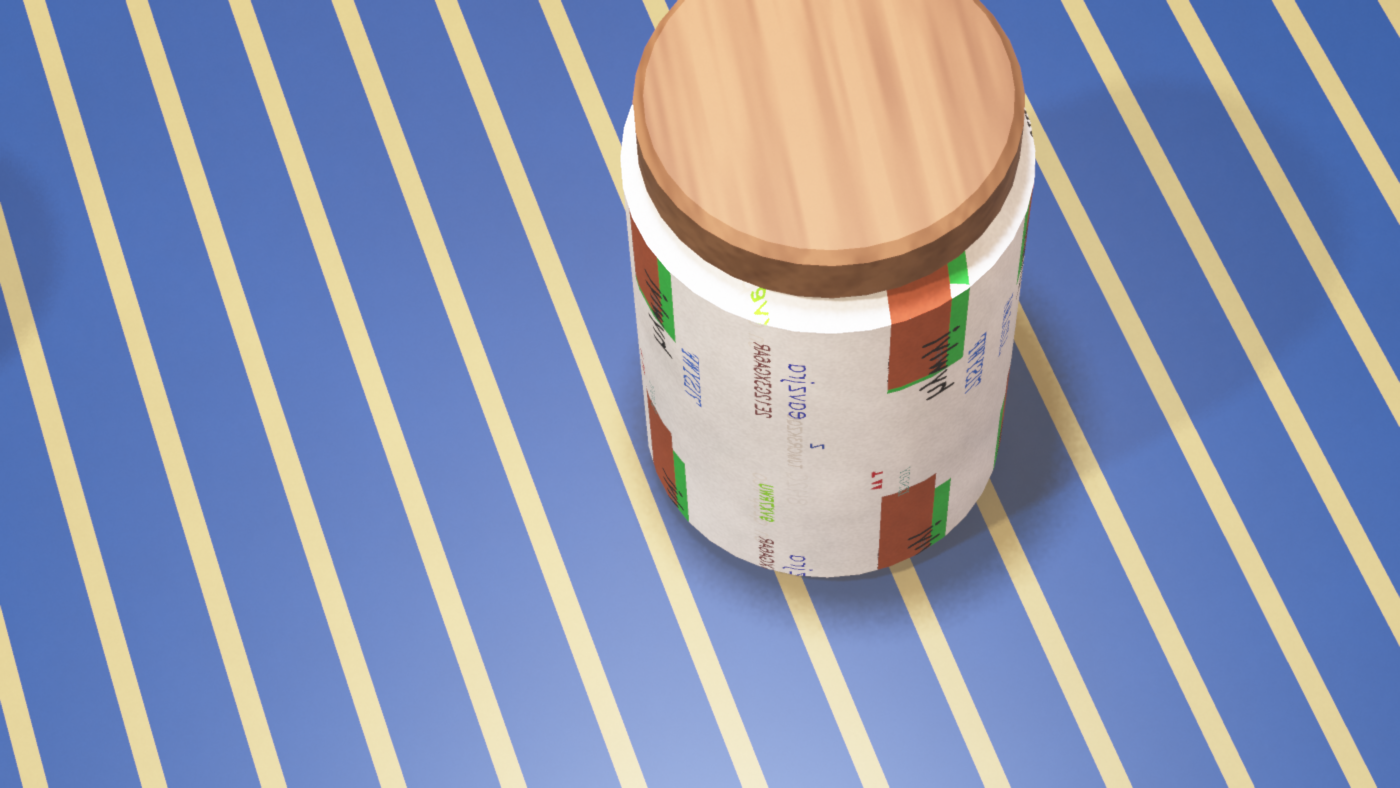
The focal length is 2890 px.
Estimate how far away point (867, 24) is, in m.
0.53
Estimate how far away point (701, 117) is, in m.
0.52
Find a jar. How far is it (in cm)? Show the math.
Pixel: (826, 269)
Edge pixels: (633, 288), (1019, 288)
Apparent span = 1019 - 633 = 386 px
Real span: about 7.3 cm
Depth = focal length * real span / apparent span = 2890 * 7.3 / 386 = 54.7 cm
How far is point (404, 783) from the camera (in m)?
0.59
